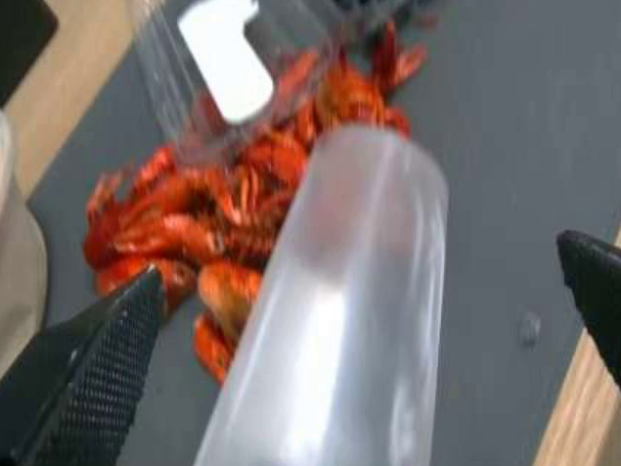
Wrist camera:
The distance between the camera and the tumbler seen at x=336, y=337 comes out to 14 centimetres.
The depth of point x=193, y=434 is 23 centimetres.
Comparing how far point x=37, y=51 and point x=424, y=421 are from the camera, the farther is point x=37, y=51.
Measured from the camera, point x=282, y=116 is 25 centimetres away.
In the real scene, the tumbler seen at x=336, y=337 and point x=187, y=324 are separated by 14 centimetres, point to point.
Point x=187, y=324 sits 26 centimetres from the camera.
Looking through the camera, point x=150, y=212 is about 27 centimetres away.
Along the camera's viewing axis, point x=535, y=68 is 23 centimetres out.
